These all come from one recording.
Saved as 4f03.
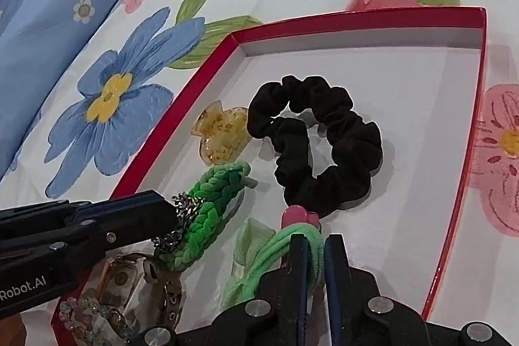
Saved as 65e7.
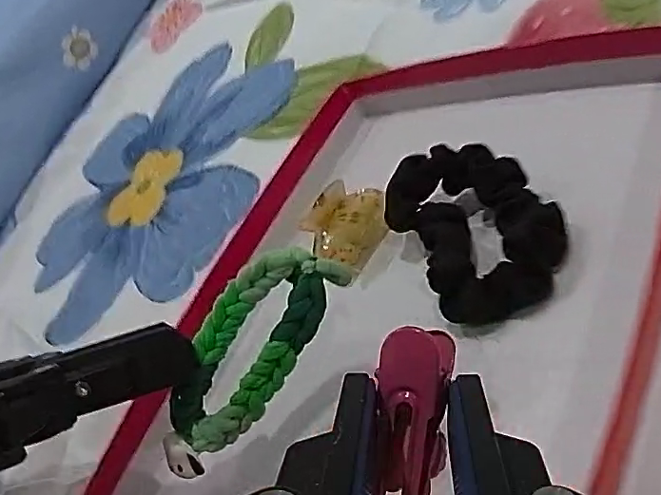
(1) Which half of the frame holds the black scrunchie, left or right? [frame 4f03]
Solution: right
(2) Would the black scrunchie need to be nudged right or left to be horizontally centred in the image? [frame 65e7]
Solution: left
